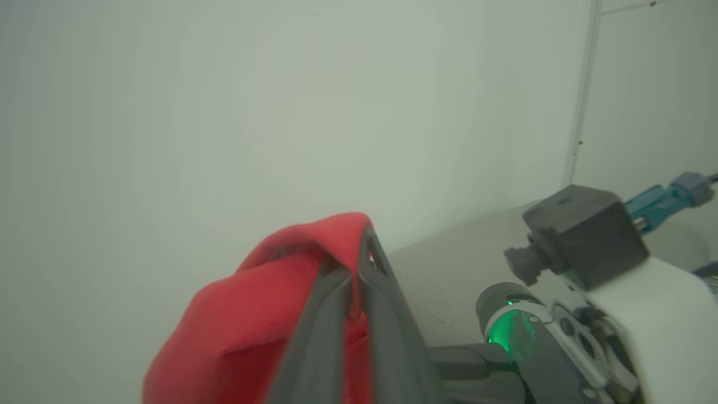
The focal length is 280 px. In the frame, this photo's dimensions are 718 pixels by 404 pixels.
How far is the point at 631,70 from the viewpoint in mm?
820

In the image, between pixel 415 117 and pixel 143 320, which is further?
pixel 415 117

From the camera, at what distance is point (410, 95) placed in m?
0.752

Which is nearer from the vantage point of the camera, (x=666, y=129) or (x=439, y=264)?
(x=439, y=264)

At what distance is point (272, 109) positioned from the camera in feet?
1.859

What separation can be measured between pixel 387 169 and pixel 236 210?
1.368 feet

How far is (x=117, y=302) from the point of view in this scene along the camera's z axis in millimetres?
494

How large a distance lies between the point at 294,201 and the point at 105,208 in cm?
34.7

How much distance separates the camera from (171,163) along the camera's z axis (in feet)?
1.610

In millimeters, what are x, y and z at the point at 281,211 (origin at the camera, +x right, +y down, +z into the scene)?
(-184, -4, 640)

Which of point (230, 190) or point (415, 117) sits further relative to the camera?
point (415, 117)

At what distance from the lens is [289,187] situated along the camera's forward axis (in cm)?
63.4

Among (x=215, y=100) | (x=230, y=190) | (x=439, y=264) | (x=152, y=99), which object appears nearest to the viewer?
(x=152, y=99)

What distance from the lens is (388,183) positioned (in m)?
0.800

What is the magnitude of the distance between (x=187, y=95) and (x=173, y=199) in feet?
0.627

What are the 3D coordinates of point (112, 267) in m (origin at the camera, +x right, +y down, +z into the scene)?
(-0.452, 0.098, 0.477)

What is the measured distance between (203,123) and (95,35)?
19.1cm

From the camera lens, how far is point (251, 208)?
596 millimetres

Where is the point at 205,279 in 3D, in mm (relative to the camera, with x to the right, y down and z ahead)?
(-334, 141, 578)

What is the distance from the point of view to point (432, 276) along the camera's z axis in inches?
23.31

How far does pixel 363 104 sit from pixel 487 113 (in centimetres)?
50.8

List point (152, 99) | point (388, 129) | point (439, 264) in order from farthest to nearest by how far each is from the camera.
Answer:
1. point (388, 129)
2. point (439, 264)
3. point (152, 99)

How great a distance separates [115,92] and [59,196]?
18.9 cm
